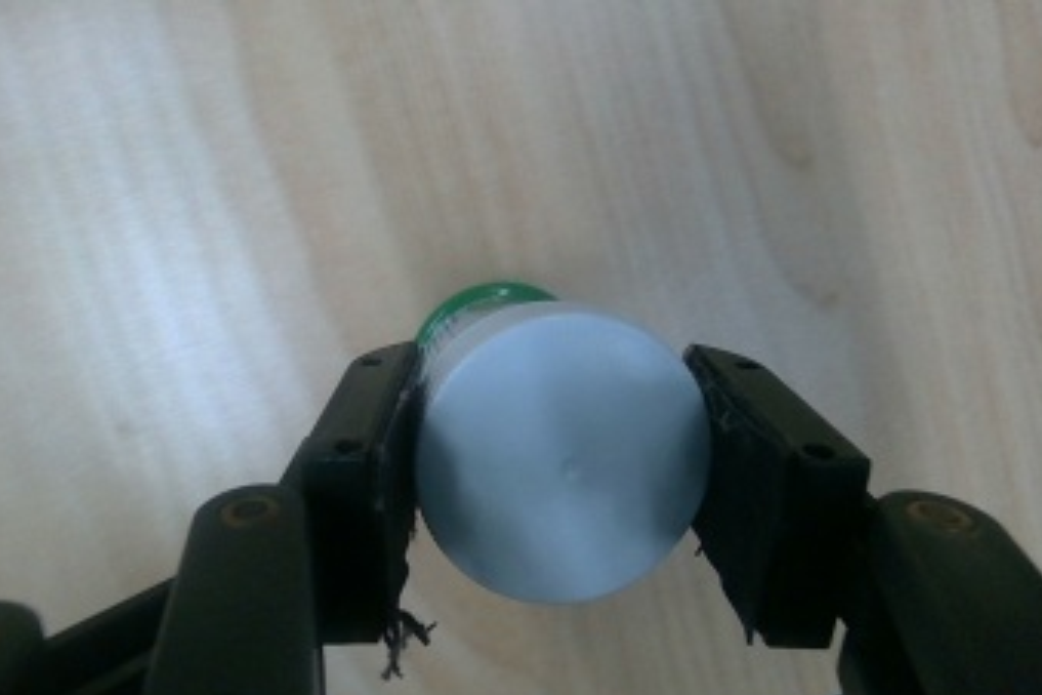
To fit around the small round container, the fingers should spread 3.9 cm.
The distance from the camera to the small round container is 8.6 cm.
